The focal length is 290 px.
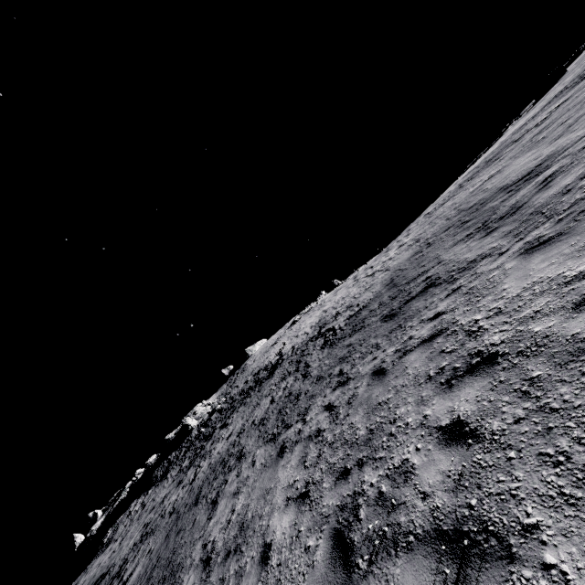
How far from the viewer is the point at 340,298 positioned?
90.9ft

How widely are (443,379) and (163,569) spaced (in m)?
11.5

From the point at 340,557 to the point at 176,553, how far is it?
945 centimetres

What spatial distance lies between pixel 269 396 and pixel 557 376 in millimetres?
16812

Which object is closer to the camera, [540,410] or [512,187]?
[540,410]

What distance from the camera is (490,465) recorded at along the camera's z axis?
101 inches

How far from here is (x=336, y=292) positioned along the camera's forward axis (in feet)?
123

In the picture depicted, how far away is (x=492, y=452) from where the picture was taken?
105 inches

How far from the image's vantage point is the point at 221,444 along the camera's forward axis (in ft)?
61.4

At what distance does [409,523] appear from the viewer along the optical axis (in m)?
2.87

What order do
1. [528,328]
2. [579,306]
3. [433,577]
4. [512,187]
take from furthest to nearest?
[512,187], [528,328], [579,306], [433,577]

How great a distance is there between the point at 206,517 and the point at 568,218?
12.8 meters

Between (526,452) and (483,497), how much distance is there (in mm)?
512

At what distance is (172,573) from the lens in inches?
340

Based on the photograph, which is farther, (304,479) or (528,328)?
(304,479)

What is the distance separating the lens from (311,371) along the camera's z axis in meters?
14.4

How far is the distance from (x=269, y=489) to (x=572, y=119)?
16.7 m

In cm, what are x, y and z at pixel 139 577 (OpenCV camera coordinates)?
(-593, 1103, 1133)

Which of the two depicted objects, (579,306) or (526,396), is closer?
(526,396)

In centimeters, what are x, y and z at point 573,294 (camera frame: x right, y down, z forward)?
(320, 3, 333)

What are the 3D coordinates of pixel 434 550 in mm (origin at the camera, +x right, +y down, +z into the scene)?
(1176, 2136, 2420)

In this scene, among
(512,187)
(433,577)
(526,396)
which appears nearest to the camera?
(433,577)

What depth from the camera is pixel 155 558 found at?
11.3m
